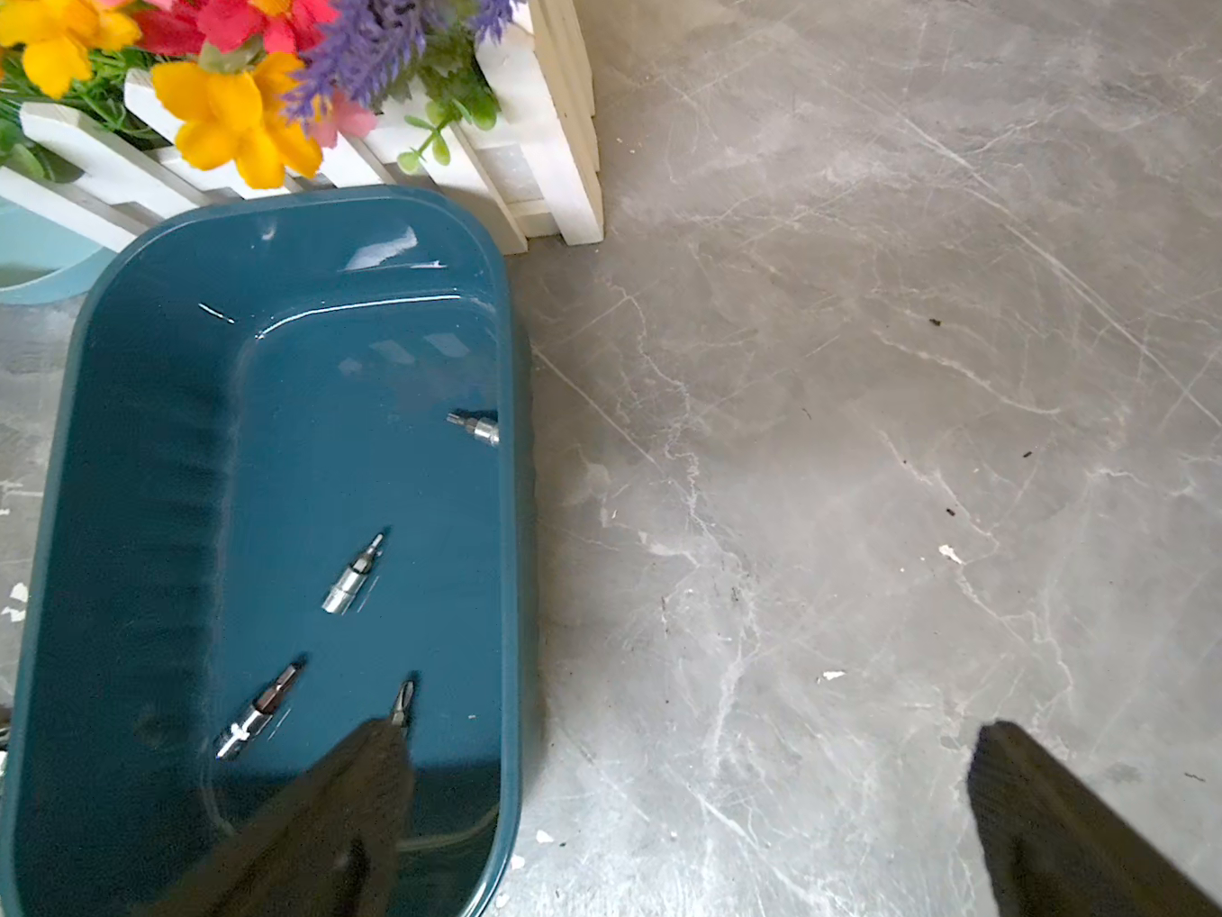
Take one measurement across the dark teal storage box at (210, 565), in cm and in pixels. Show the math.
Actual size: about 17.0 cm
Edges: (37, 557), (530, 580)
Size in pixels = sqrt((530 - 37)^2 + (580 - 557)^2) = 494 px
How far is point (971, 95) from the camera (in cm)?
30.3
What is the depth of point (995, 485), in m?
0.262
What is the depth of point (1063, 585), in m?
0.251
